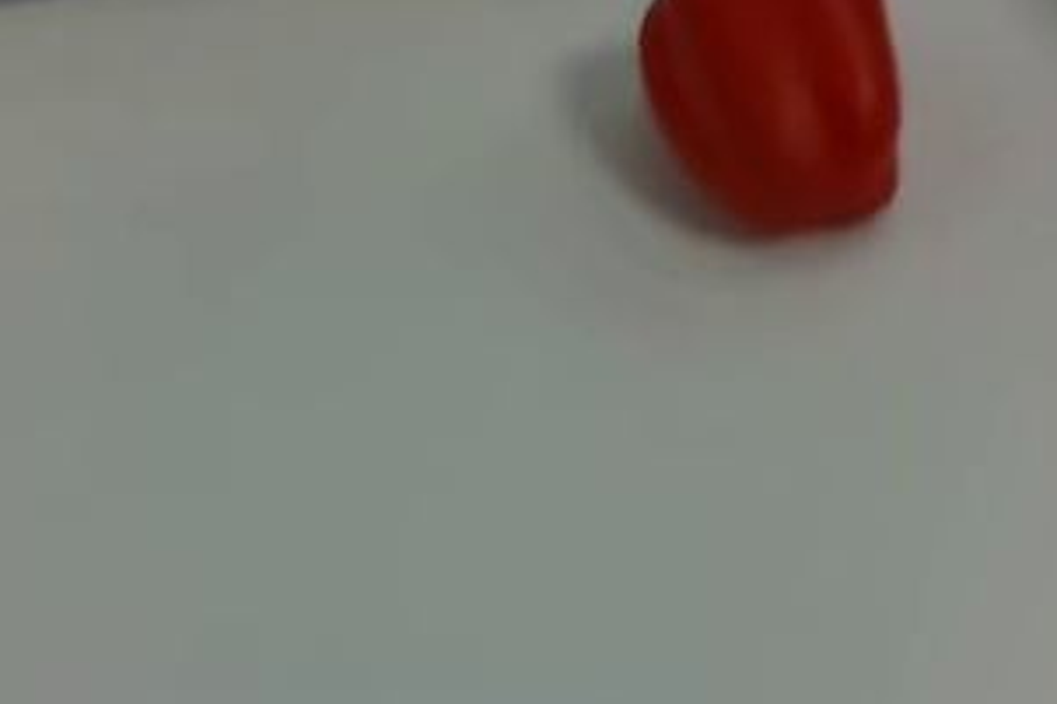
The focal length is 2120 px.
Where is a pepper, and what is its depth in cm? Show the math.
Pixel: (771, 75)
Opposite edges: (647, 90), (894, 62)
Apparent span = sqrt((894 - 647)^2 + (90 - 62)^2) = 249 px
Actual span: about 6.4 cm
Depth = focal length * actual span / apparent span = 2120 * 6.4 / 249 = 54.5 cm
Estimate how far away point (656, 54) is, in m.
0.559
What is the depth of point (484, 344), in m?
0.557
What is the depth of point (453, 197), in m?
0.595
